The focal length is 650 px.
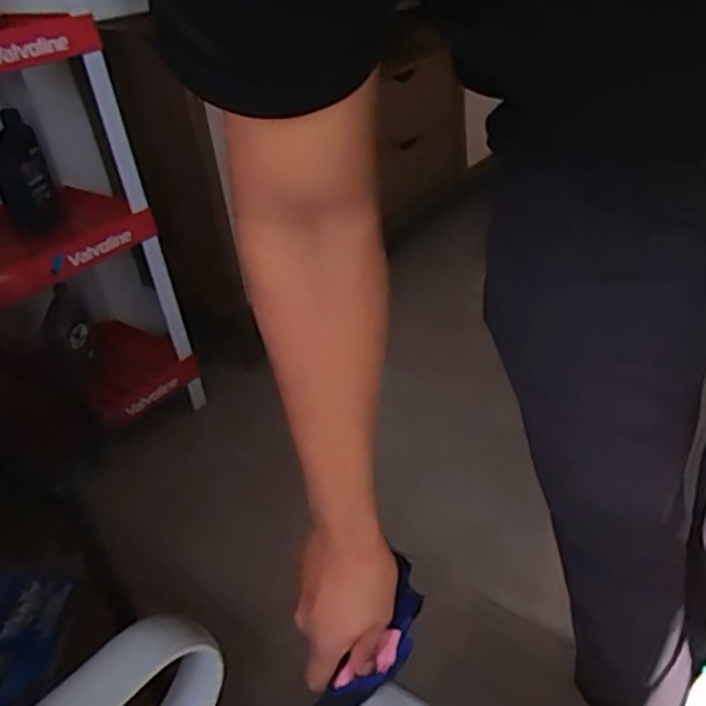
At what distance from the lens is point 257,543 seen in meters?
1.360

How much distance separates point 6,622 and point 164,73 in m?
0.968

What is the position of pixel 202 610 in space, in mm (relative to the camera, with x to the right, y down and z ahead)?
(-278, 474, 1258)

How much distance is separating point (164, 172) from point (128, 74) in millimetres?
189

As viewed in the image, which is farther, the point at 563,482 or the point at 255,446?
the point at 255,446

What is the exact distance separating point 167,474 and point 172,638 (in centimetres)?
95.6

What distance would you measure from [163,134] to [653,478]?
1085 millimetres

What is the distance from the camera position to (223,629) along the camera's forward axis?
1250 mm

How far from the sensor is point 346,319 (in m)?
0.410

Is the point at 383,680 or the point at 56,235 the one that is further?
the point at 56,235

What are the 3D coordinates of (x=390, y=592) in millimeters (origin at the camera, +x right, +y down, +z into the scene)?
(29, 183, 514)

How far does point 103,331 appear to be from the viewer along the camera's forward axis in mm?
1518

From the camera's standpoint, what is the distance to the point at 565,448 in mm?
582

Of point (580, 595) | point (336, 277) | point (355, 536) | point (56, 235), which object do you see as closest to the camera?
point (336, 277)

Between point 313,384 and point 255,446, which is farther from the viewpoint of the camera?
point 255,446

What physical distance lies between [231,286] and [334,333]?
113.5cm

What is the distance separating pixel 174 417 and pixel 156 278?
30.5 cm

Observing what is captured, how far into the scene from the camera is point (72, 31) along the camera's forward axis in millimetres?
1078

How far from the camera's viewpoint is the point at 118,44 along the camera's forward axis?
1.163 m

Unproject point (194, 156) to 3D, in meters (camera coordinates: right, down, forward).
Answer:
(-0.324, -0.404, 1.335)

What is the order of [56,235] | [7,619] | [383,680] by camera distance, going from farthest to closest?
1. [56,235]
2. [7,619]
3. [383,680]

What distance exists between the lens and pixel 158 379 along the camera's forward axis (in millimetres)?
1477

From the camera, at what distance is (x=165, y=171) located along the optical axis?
1.289m
